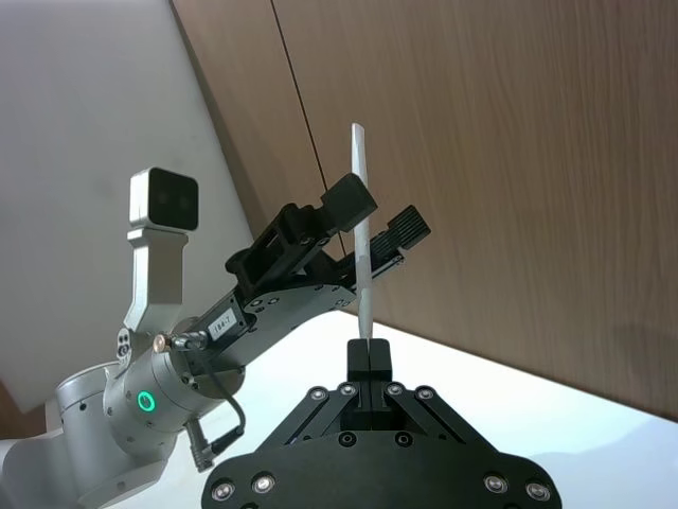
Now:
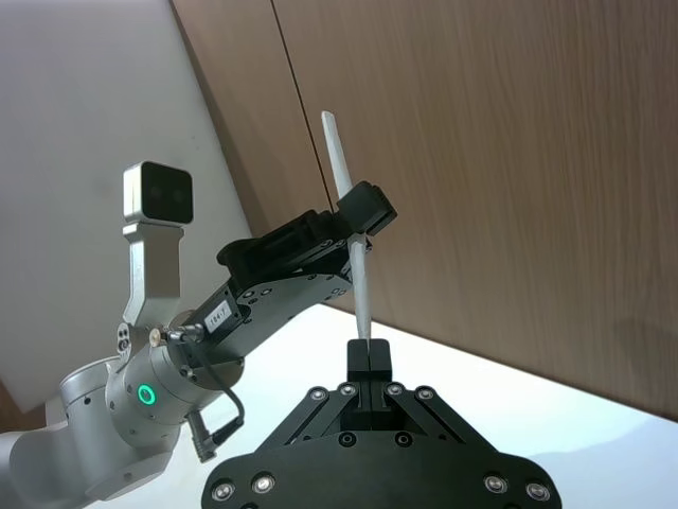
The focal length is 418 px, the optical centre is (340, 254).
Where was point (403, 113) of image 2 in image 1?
[403, 115]
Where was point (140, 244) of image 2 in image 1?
[144, 249]
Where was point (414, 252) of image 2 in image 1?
[415, 253]
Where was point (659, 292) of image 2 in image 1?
[660, 293]
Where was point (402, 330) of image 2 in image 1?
[402, 330]
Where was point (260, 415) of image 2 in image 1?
[261, 415]
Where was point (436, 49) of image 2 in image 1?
[437, 50]
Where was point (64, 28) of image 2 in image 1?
[63, 28]
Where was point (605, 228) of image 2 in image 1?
[606, 230]
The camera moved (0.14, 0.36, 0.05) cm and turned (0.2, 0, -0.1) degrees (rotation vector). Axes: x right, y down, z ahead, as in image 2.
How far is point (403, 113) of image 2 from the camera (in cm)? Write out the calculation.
In image 1: (403, 115)
Lens distortion: small
Corrected for the turn = (403, 115) rotated by (-0.2, 0, 0.1) degrees = (403, 117)
Parallax in y = 117 - 113 = 4 px, too small to triangulate
Depth ~ 49.2 cm
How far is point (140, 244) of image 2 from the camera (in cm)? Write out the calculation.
In image 1: (144, 249)
Lens distortion: small
Corrected for the turn = (144, 249) rotated by (-0.2, 0, 0.1) degrees = (144, 250)
Parallax in y = 250 - 244 = 6 px, too small to triangulate
Depth ~ 28.1 cm
